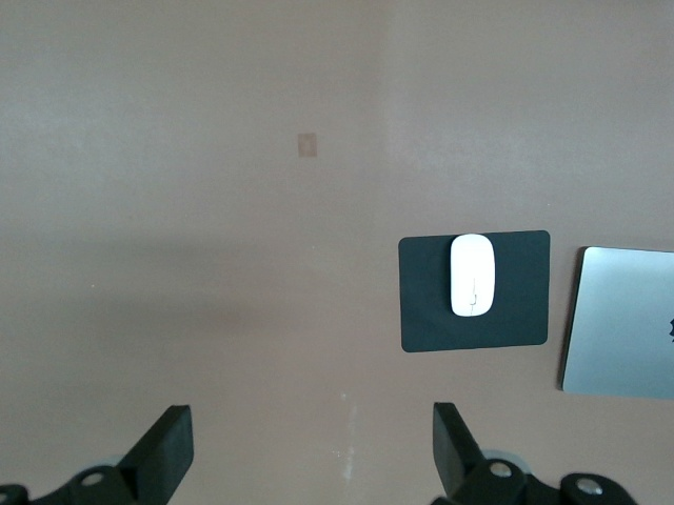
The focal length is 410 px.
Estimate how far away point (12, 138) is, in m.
0.52
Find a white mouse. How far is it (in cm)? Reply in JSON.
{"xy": [471, 255], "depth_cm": 54.2}
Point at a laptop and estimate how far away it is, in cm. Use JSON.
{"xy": [621, 339], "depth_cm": 57.3}
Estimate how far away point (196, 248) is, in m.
0.55
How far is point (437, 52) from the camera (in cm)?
51.5
